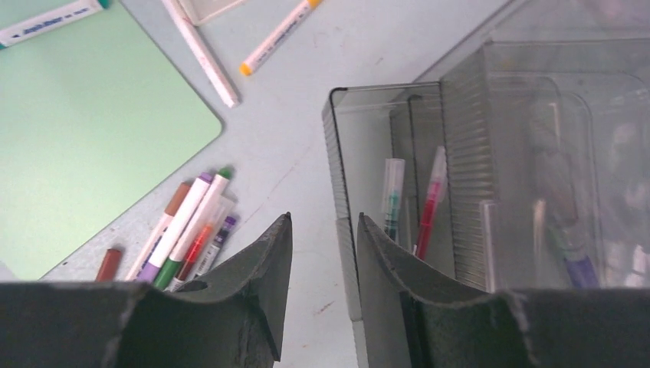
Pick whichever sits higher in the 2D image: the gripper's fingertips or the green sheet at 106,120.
the green sheet at 106,120
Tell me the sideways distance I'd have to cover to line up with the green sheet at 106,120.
0.197 m to the left
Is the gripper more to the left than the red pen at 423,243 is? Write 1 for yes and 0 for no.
1
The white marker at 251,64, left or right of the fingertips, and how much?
0.068 m to the left
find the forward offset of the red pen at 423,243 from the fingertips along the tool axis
0.048 m
